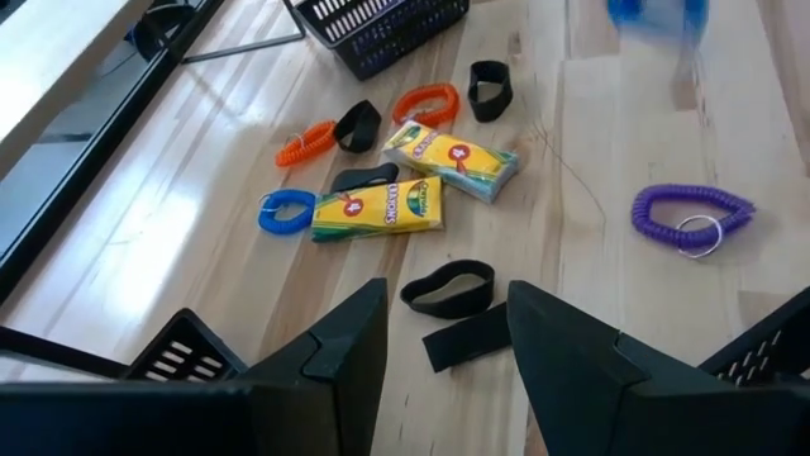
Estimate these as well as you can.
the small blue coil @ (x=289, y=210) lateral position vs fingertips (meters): left: 0.11
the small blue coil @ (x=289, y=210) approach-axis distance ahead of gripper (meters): 0.22
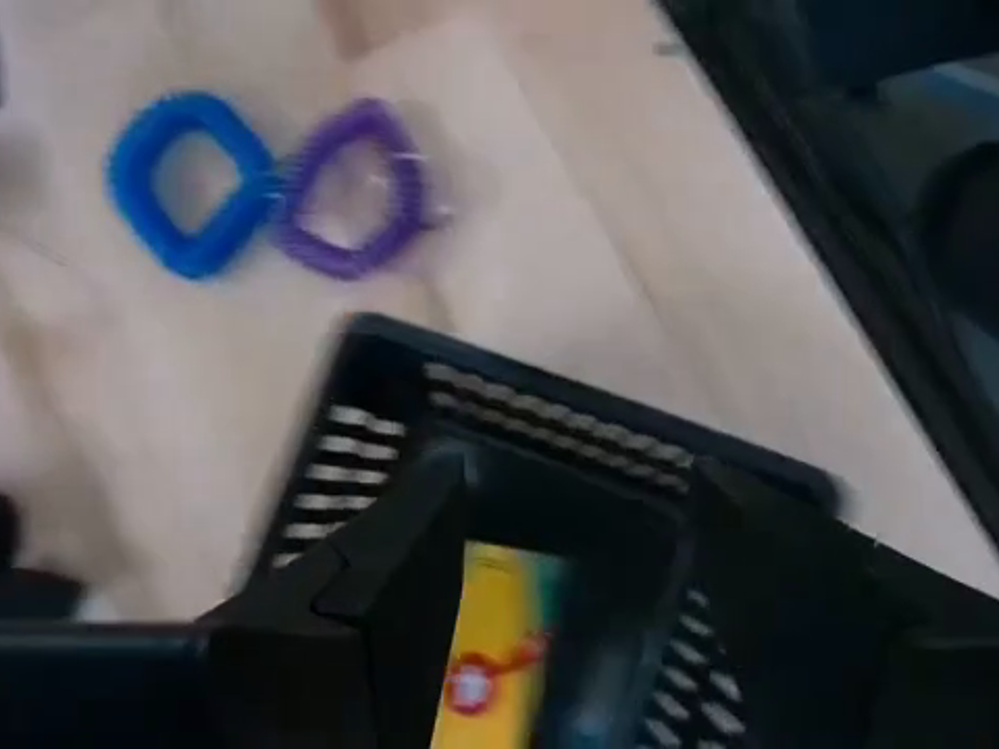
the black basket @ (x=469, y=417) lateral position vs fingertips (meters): left: 0.02
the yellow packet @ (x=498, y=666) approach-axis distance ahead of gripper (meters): 0.04
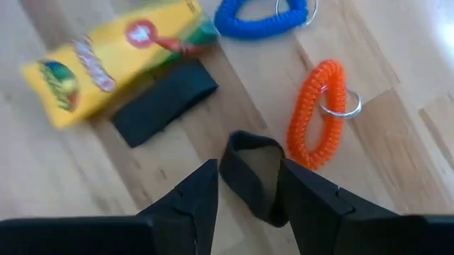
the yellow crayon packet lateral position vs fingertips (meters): left: 0.07
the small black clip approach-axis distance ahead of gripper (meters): 0.01
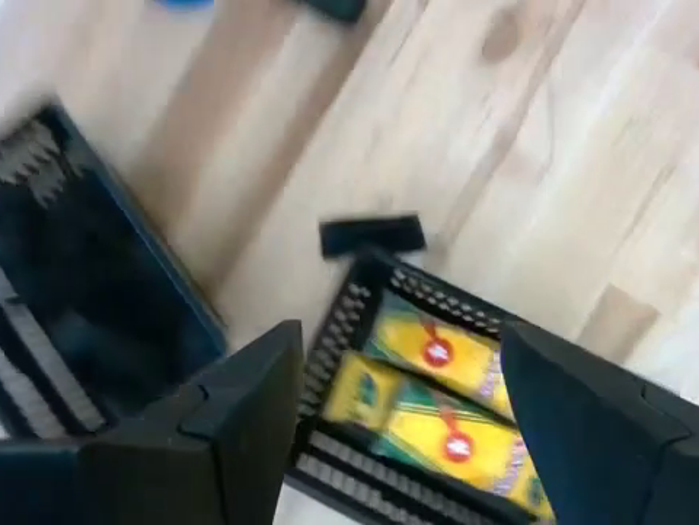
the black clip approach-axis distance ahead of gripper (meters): 0.14
